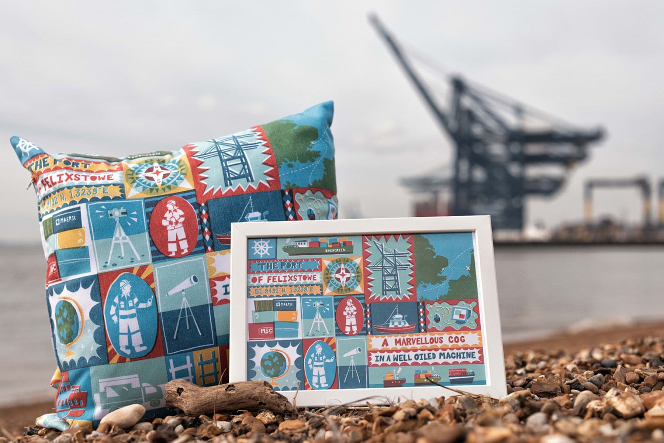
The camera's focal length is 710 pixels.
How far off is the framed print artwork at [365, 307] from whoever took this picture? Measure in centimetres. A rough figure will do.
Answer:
87 cm
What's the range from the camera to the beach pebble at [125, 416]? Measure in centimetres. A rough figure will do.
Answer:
86 cm
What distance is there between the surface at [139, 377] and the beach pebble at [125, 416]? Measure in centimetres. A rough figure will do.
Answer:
5 cm
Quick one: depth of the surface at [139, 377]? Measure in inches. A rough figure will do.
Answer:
35 in
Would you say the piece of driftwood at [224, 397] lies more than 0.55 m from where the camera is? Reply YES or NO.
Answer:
YES
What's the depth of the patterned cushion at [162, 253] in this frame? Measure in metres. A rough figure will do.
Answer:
0.91 m
